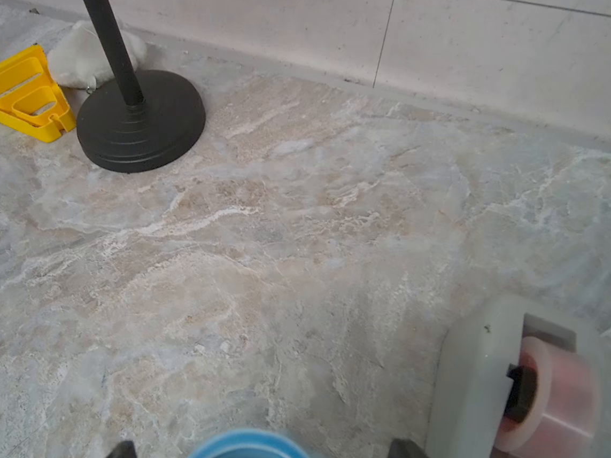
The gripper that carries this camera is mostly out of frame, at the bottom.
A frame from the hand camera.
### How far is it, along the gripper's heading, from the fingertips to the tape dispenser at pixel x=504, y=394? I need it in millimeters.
58 mm

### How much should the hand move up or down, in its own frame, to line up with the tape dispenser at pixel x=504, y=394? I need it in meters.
0.042 m down

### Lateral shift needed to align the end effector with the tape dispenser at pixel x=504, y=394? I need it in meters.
0.110 m right

